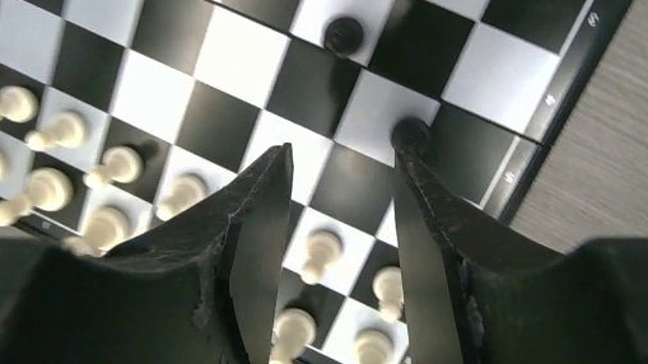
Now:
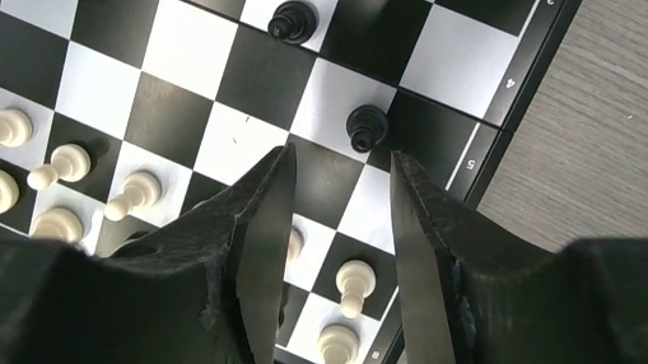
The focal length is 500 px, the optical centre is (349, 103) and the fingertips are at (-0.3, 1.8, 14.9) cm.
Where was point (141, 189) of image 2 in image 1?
[190, 191]
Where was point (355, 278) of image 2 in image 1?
[393, 283]
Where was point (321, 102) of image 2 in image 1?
[366, 113]
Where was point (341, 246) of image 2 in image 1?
[379, 252]
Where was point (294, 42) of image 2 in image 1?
[342, 55]
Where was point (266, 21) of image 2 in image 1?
[316, 34]
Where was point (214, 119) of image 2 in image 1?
[261, 126]
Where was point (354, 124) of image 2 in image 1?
[398, 135]
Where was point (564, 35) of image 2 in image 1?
[603, 54]
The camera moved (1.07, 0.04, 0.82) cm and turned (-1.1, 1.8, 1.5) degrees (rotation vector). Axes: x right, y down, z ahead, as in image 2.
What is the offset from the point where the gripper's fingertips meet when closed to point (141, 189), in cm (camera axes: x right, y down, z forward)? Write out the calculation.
Match in image 1: (190, 191)
Lens distortion: small
Without the rotation = (190, 191) rotated by (1.1, -1.8, -1.5) degrees = (175, 186)
Disparity in x = 175 - 141 = 34 px
Pixels from centre = 175 - 349 = -174 px
Depth = (focal length * move right - pixels from centre * move ahead) / disparity = (500 * 1.07 - (-174) * 0.82) / 34 = (535 - (-142.68)) / 34 = 677.68 / 34 = 19.9 cm
Right of the camera = (x - centre x) * depth / focal length = (141 - 349) * 19.9 / 500 = -8.3 cm
Down from the camera = (y - centre y) * depth / focal length = (189 - 103) * 19.9 / 500 = 3.4 cm
Offset = (right, down, depth) - fingertips = (-8.3, 3.4, 19.9) - (-0.3, 1.8, 14.9) = (-8.0, 1.6, 5.0) cm
Between the fingers? no
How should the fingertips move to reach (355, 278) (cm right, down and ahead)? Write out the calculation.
Match in image 1: (393, 283)
Lens distortion: small
Without the rotation = (393, 283) rotated by (1.1, -1.8, -1.5) degrees = (381, 271)
Disparity in x = 381 - 355 = 26 px
Pixels from centre = 381 - 349 = 32 px
Depth = (focal length * move right - pixels from centre * move ahead) / disparity = (500 * 1.07 - 32 * 0.82) / 26 = (535 - 26.24) / 26 = 508.76 / 26 = 19.6 cm
Right of the camera = (x - centre x) * depth / focal length = (355 - 349) * 19.6 / 500 = 0.2 cm
Down from the camera = (y - centre y) * depth / focal length = (278 - 103) * 19.6 / 500 = 6.9 cm
Offset = (right, down, depth) - fingertips = (0.2, 6.9, 19.6) - (-0.3, 1.8, 14.9) = (0.5, 5.1, 4.7) cm
Between the fingers? no
